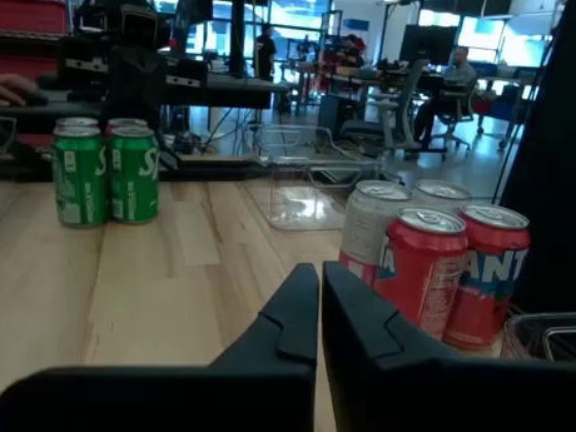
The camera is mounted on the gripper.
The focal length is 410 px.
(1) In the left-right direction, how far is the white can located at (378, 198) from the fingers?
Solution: 8.9 centimeters right
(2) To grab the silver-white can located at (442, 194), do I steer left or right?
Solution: right
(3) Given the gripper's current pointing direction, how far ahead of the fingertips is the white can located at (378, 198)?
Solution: ~25.6 centimeters
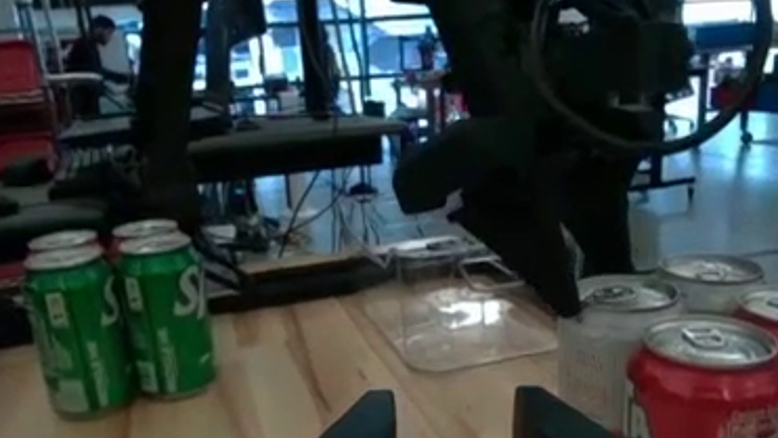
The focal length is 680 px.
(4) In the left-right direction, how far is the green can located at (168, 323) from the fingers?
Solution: 16.6 centimeters left
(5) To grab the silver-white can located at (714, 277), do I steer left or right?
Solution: right
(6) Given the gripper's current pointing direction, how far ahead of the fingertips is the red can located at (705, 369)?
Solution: ~15.6 centimeters
